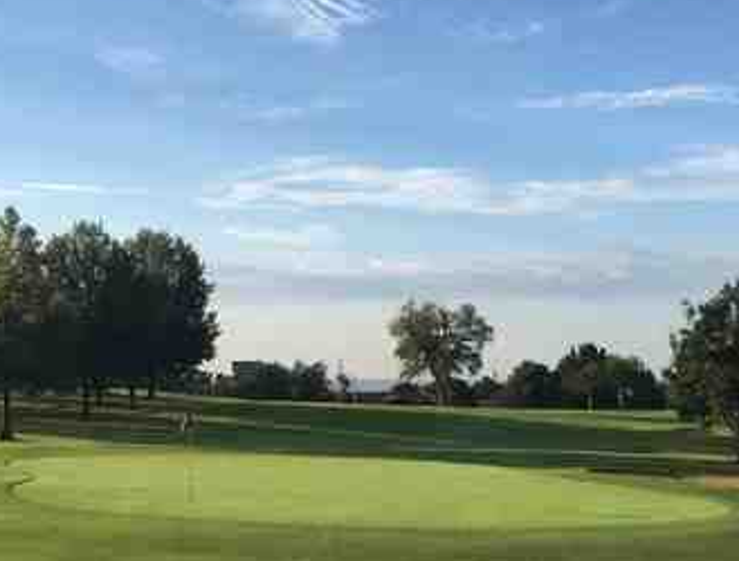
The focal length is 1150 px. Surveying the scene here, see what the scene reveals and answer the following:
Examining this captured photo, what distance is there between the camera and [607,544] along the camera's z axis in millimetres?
19874

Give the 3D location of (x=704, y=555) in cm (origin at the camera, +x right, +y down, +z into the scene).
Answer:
(585, 480, 1961)

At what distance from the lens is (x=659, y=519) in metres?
22.8

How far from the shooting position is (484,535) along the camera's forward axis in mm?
20405

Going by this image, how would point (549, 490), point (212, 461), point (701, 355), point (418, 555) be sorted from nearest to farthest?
point (418, 555) < point (549, 490) < point (212, 461) < point (701, 355)

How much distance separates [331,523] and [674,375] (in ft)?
141

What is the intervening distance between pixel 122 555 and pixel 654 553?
9.03 meters

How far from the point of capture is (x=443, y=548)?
62.9 feet

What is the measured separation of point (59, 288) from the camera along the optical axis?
3036 inches

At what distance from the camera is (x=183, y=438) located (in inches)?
2478

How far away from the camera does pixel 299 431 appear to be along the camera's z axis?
74499mm

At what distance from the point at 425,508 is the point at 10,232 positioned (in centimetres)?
4943

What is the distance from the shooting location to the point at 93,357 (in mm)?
76562

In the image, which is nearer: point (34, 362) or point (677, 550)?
point (677, 550)

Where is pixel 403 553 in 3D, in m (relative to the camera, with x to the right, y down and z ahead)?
(0.56, 4.53, 18.70)

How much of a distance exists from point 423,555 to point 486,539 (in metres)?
1.81

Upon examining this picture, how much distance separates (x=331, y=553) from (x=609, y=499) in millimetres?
10394

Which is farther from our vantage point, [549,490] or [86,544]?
[549,490]

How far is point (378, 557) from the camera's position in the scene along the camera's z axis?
18.4 m

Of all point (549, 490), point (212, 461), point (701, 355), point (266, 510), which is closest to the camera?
point (266, 510)

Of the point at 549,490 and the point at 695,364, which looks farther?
the point at 695,364

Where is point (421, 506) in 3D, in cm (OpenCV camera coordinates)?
(112, 490, 2450)

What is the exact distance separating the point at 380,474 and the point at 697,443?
46.4m
